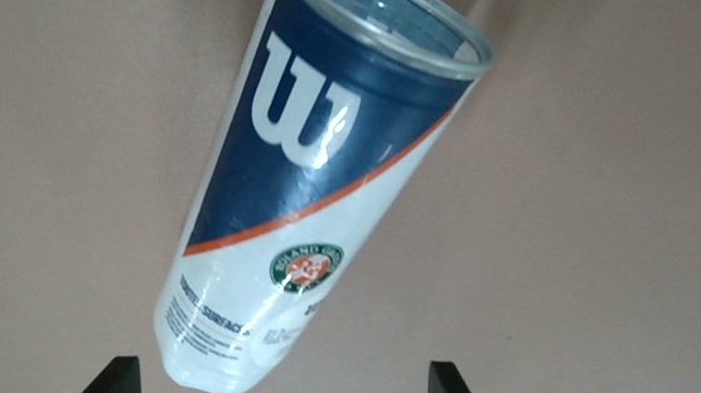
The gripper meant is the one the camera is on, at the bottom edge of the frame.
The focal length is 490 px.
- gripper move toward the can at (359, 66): right 1 inch, up 4 inches and back 1 inch
